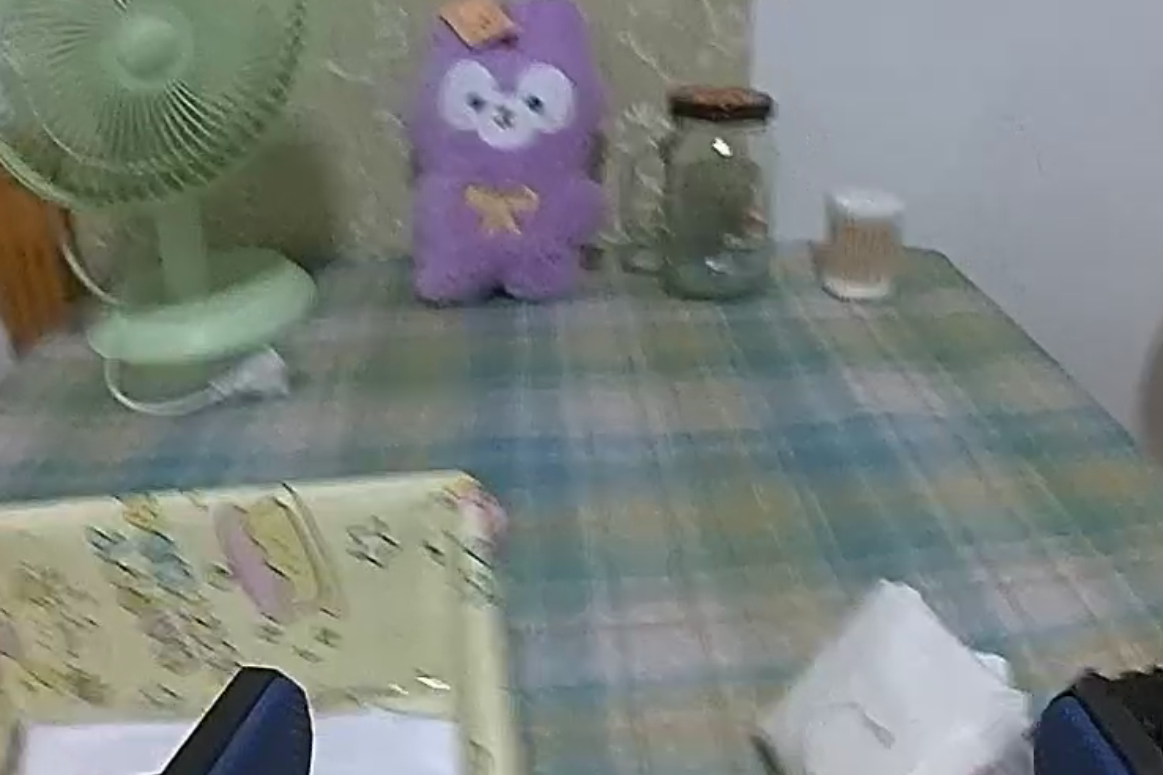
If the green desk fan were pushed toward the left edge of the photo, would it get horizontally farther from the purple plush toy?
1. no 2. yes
2
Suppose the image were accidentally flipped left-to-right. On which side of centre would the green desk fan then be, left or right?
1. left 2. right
2
